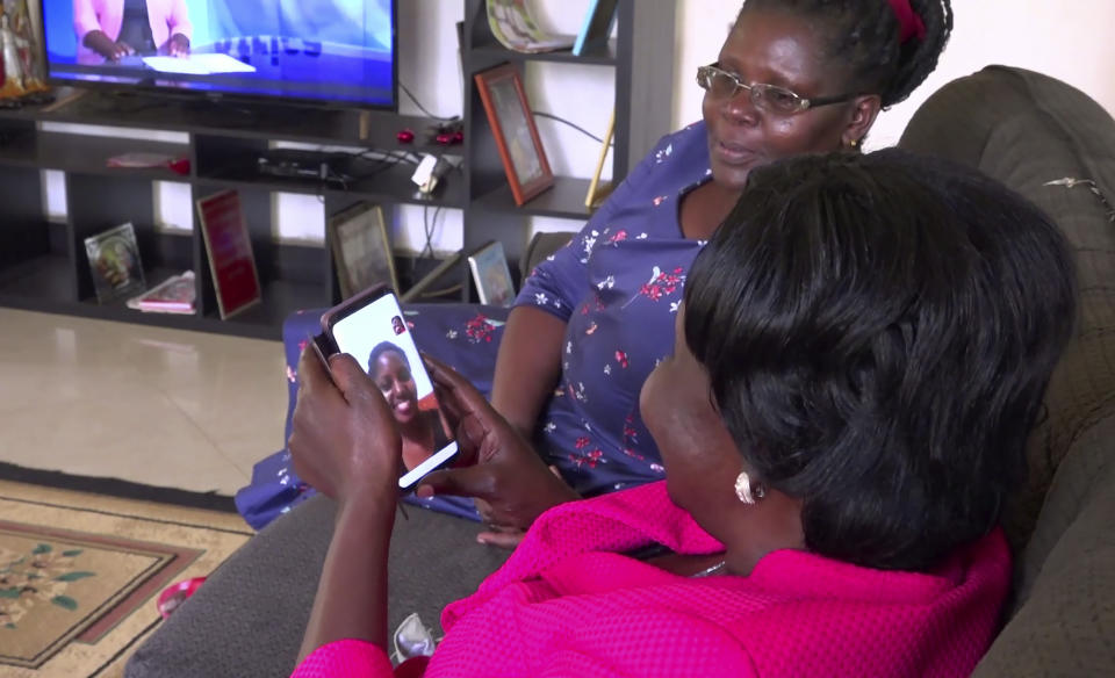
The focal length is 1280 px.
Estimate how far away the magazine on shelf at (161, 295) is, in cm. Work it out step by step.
Opposite edges: (126, 303), (195, 304)
Actual span ≈ 19.2 cm
Apparent span = √((195 - 126)² + (304 - 303)²) = 69 px
Depth = focal length × actual span / apparent span = 1280 × 19.2 / 69 = 356.2 cm
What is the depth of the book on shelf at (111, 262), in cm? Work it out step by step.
Opposite edges: (107, 229), (124, 301)
Actual span ≈ 20.8 cm
Apparent span = √((124 - 107)² + (301 - 229)²) = 74 px
Depth = focal length × actual span / apparent span = 1280 × 20.8 / 74 = 359.8 cm
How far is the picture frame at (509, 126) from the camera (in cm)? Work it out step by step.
Opposite edges: (493, 67), (535, 197)
Actual span ≈ 34.2 cm
Apparent span = √((535 - 493)² + (197 - 67)²) = 137 px
Depth = focal length × actual span / apparent span = 1280 × 34.2 / 137 = 319.5 cm
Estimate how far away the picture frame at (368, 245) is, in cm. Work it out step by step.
Opposite edges: (354, 206), (368, 289)
Actual span ≈ 22.5 cm
Apparent span = √((368 - 354)² + (289 - 206)²) = 84 px
Depth = focal length × actual span / apparent span = 1280 × 22.5 / 84 = 342.9 cm
